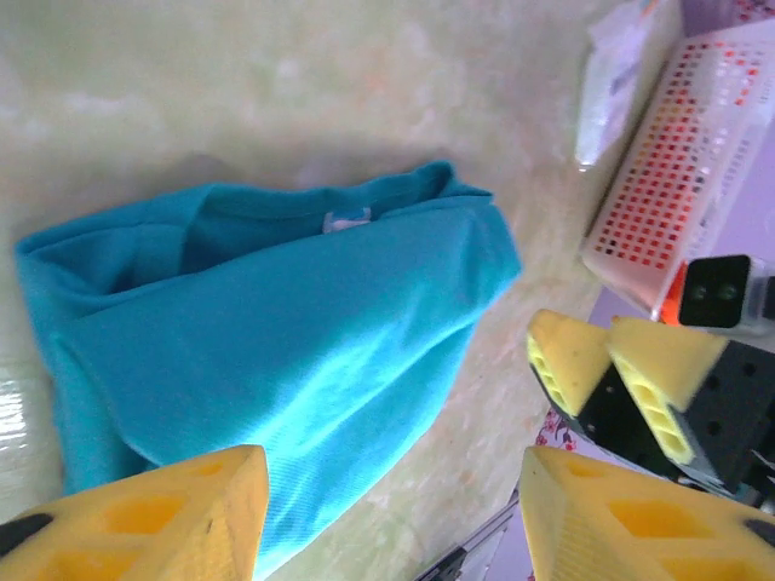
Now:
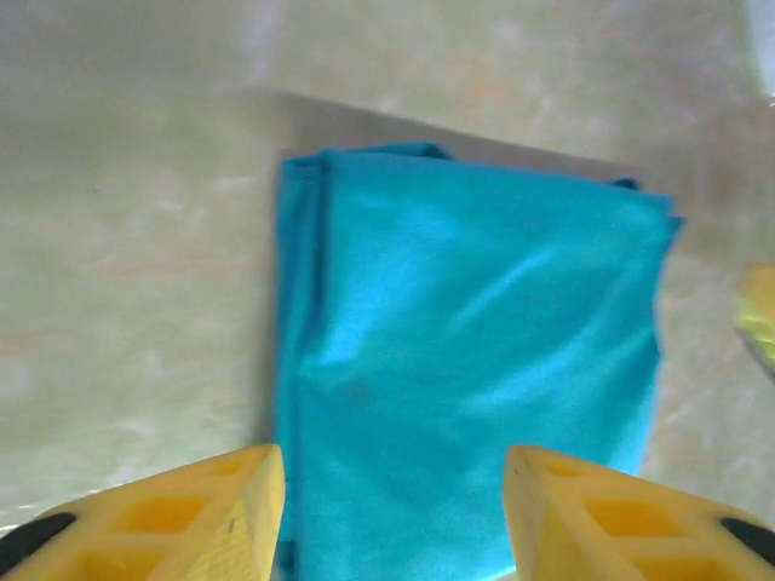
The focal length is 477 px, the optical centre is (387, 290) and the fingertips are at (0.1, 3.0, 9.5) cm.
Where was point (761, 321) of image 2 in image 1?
[540, 357]
